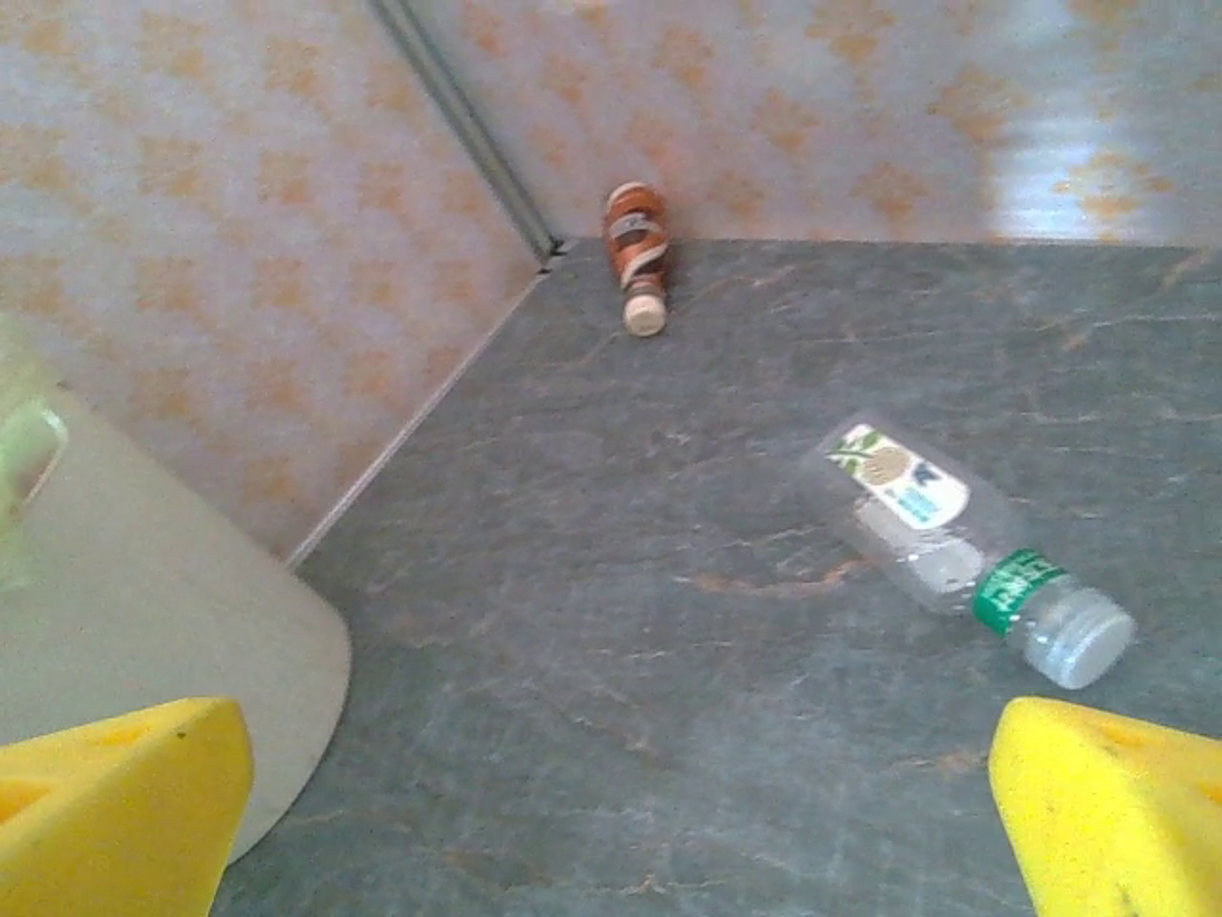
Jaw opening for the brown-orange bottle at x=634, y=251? Around 4.9 cm.
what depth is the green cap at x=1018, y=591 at Around 31.2 cm.
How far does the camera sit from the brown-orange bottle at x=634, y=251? Around 64.5 cm.
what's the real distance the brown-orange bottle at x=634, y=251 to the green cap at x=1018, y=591 Around 43.5 cm.
